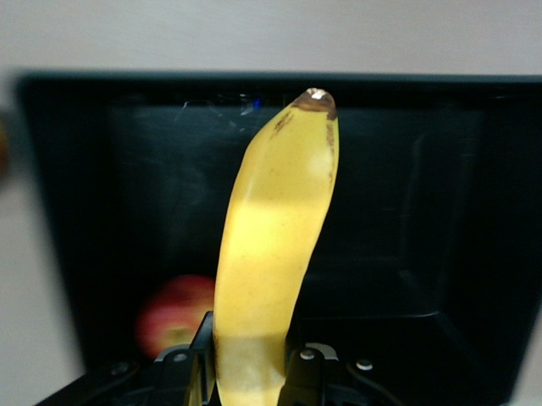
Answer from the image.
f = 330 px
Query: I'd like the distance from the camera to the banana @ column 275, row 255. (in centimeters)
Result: The banana @ column 275, row 255 sits about 11.7 cm away.
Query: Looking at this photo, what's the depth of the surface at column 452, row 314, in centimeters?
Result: The surface at column 452, row 314 sits about 32.2 cm away.
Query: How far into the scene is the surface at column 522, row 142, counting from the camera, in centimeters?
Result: About 23.8 cm from the camera.
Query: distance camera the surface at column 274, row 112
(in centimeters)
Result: Roughly 26.7 cm from the viewpoint.
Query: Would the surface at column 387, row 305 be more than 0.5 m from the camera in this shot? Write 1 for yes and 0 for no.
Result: 0
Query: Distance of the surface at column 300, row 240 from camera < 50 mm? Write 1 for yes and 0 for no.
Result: 0
